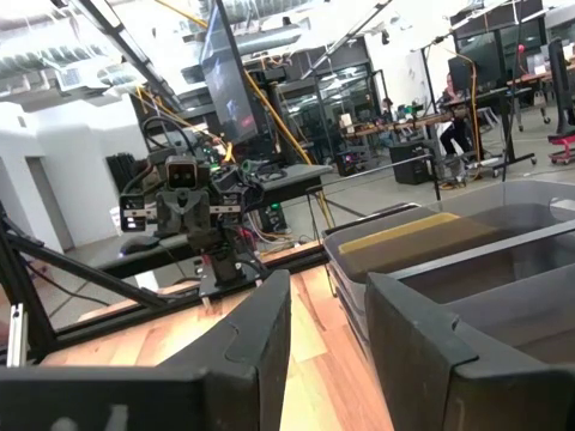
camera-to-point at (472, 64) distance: 3.69 m
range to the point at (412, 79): 5.09 m
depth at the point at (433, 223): 0.36 m
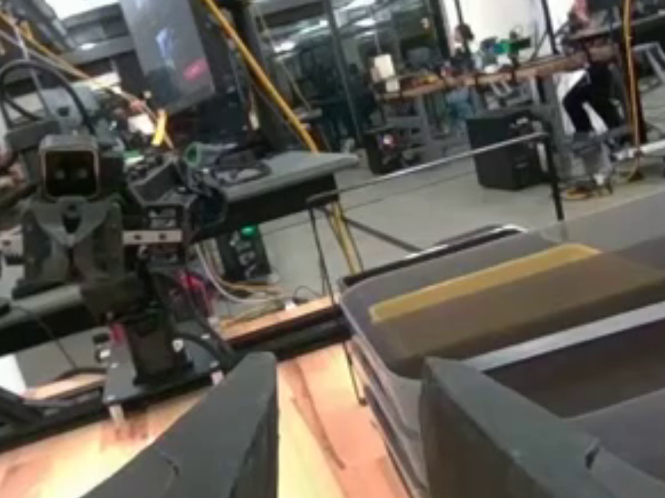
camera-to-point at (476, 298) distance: 0.37 m
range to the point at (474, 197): 4.50 m
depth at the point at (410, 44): 5.32 m
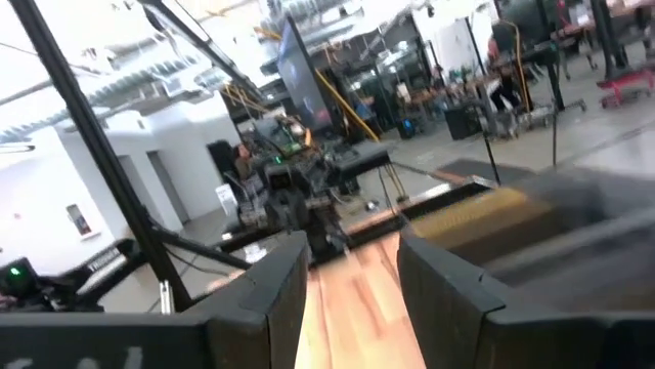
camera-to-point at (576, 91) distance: 4.12 m
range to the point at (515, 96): 3.70 m
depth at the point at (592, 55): 4.57 m
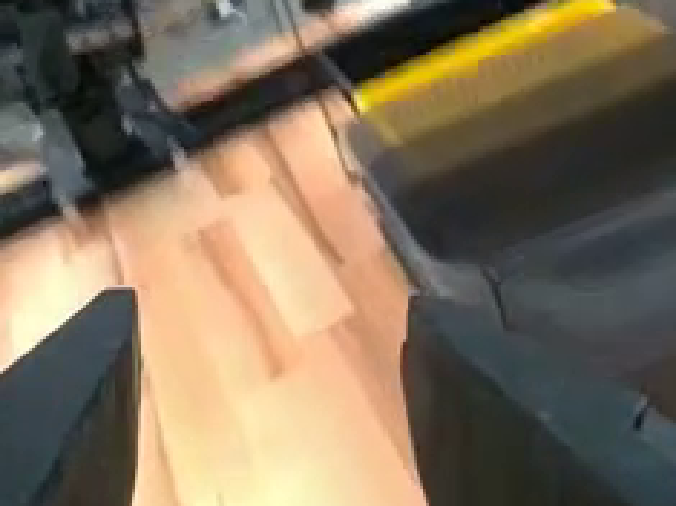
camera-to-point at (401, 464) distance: 0.48 m
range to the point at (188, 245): 0.70 m
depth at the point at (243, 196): 0.74 m
